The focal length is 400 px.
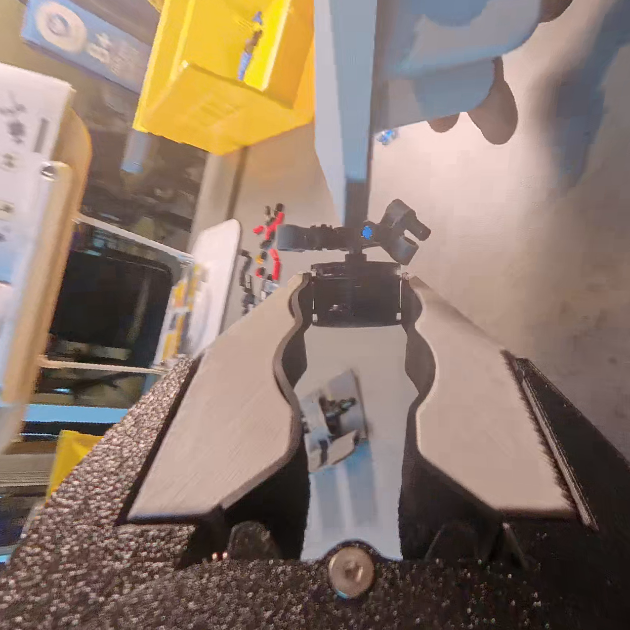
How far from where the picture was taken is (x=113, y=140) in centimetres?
79.0

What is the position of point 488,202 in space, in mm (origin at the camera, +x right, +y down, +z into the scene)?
(81, -51, 172)

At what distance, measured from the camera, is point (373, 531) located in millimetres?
192

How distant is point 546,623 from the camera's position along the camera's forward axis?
44mm

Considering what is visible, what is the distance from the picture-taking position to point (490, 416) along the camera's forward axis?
2.99 inches

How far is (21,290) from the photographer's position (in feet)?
1.205

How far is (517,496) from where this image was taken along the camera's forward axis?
0.061m

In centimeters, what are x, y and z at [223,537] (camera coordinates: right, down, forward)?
(-1.4, 3.6, 6.6)

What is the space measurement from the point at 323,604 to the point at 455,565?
0.018 metres

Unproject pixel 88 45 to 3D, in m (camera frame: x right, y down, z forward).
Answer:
(-0.266, -0.327, 0.529)

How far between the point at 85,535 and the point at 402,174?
0.218 metres

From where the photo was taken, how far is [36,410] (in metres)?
2.857

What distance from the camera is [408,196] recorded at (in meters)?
0.220

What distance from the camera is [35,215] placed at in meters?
0.372
